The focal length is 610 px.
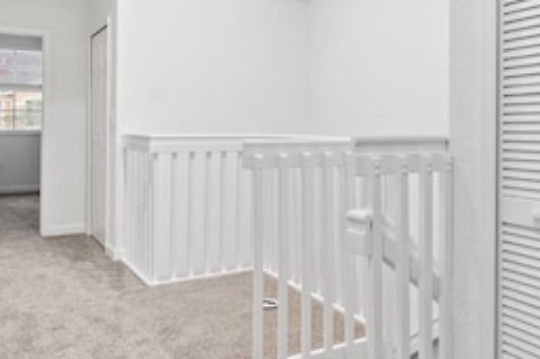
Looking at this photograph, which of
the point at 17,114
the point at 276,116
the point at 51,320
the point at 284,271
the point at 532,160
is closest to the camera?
the point at 532,160

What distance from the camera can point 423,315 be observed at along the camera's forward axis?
77.4 inches

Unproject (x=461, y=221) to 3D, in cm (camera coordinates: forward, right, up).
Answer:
(186, 61, -13)

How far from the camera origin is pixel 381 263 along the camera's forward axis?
1897mm

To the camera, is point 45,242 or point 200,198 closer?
point 200,198

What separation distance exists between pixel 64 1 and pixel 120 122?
5.93 ft

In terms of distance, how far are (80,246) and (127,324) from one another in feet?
7.44

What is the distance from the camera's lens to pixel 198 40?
503 centimetres

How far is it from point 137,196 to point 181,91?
0.99 m

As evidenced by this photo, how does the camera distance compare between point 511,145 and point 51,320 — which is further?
point 51,320

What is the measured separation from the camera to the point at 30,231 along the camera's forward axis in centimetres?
613

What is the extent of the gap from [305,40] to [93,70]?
1943 millimetres

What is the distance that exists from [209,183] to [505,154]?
284 centimetres

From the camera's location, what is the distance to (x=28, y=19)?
579 centimetres

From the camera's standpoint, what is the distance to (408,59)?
4.13 m

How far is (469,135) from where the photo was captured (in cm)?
181

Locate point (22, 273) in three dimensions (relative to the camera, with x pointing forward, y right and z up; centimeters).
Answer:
(447, -164, -62)

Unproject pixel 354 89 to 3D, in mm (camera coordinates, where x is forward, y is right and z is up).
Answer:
(4786, 697, 735)

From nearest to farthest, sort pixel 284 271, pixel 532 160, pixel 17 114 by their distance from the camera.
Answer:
1. pixel 532 160
2. pixel 284 271
3. pixel 17 114

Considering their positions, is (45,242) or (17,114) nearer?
(45,242)

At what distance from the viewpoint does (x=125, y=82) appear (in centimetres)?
479

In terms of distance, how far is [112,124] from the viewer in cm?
494

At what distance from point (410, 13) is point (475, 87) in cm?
253
